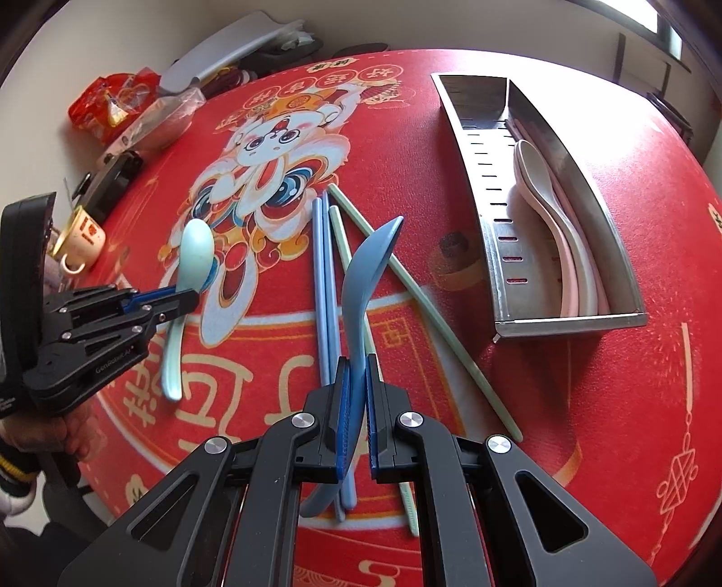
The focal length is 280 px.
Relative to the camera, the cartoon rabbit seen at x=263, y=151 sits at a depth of 28.4 centimeters.
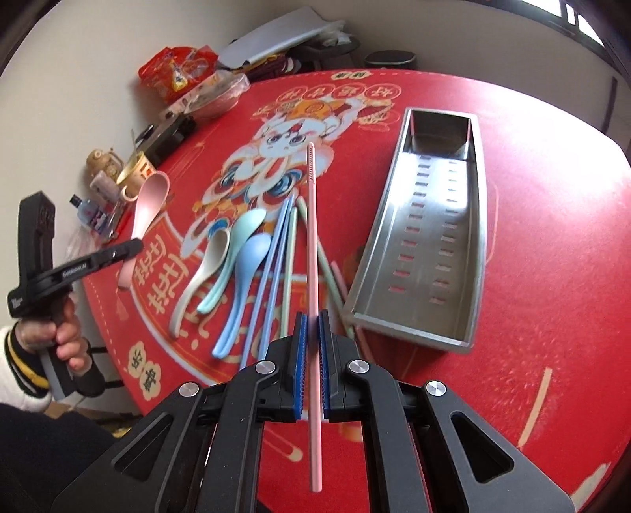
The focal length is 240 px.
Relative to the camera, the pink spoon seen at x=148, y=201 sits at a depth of 24.1 centimeters.
